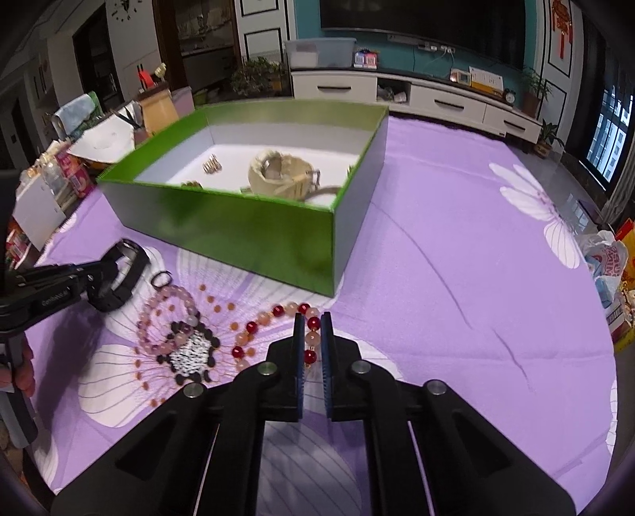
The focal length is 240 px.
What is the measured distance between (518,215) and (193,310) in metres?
0.347

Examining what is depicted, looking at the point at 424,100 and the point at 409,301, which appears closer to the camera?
the point at 409,301

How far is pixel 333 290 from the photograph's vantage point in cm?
15.6

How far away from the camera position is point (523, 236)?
19.0 centimetres

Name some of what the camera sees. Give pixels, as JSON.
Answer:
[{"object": "plastic bag", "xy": [607, 258]}, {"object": "beige watch", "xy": [282, 175]}]

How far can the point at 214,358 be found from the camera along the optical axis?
0.454ft

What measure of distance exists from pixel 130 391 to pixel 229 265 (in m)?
0.130

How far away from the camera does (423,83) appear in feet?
4.053

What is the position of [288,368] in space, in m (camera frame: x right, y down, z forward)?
(-0.009, 0.037, 0.075)

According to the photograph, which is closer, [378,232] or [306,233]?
[306,233]

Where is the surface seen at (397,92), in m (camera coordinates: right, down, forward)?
(0.613, -1.211, 1.409)

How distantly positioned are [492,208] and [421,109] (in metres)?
1.647

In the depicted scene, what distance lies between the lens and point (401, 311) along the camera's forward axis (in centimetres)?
15.4

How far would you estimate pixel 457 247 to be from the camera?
0.186m

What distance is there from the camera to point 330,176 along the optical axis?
25.7cm

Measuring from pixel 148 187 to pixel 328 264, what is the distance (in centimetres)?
14.4

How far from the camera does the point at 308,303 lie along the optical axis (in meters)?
0.162

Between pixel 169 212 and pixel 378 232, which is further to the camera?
pixel 378 232
